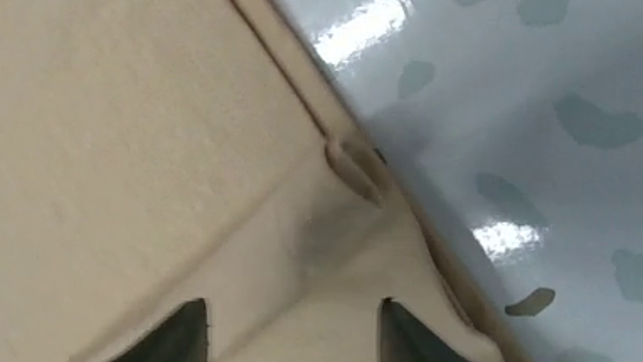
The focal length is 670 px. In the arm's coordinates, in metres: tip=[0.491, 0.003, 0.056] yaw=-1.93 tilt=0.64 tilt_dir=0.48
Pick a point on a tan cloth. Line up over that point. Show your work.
Tan cloth: at (27, 137)
Where the gripper would land: (367, 237)
Error right in the image: about -0.129 m
Error up in the image: about 0.008 m
Image right, in the arm's axes = (cos(yaw), sin(yaw)) = (cos(-1.93), sin(-1.93)) = (-0.352, -0.936)
Image up, in the arm's axes = (-sin(yaw), cos(yaw)) = (0.936, -0.352)
Move = error right * image right + error up * image up = -0.129 * (-0.352, -0.936) + 0.008 * (0.936, -0.352) = (0.053, 0.118) m
New position = tip + move = (0.491, 0.003) + (0.053, 0.118) = (0.544, 0.121) m
Distance to move = sqrt(0.053^2 + 0.118^2) = 0.129 m
Lined up before the move (within 0.02 m)? 0.129 >= 0.02, so no
